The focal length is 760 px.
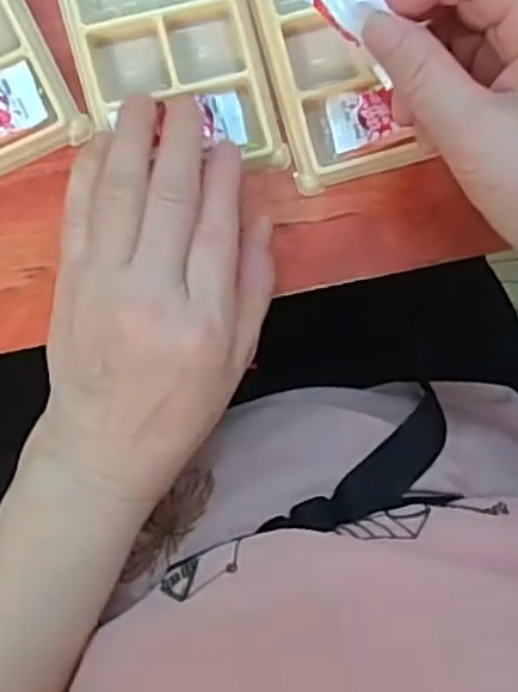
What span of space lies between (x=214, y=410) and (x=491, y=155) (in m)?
0.148

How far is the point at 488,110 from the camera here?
247 millimetres

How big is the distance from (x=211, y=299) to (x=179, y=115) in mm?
82

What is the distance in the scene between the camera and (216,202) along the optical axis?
29.9cm

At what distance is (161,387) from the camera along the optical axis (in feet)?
0.971

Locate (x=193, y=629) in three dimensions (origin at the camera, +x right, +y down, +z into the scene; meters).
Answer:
(-0.023, 0.100, 0.289)

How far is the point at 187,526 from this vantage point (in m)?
0.369

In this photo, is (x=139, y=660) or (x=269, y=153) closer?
(x=139, y=660)

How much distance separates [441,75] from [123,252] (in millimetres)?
133

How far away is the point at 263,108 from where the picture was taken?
1.047ft

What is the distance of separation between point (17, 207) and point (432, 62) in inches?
7.29

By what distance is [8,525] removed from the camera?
317 mm

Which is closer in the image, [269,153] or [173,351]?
[173,351]

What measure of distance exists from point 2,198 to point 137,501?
14.0cm

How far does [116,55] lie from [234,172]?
77 millimetres

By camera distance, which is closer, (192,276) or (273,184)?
(192,276)

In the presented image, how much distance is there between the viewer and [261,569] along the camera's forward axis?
302 mm

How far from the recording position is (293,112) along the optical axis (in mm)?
322

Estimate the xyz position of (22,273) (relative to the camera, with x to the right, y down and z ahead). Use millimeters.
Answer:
(-103, -32, 332)

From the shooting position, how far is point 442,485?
1.223 ft

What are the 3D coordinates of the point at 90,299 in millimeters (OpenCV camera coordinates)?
(-65, -19, 295)
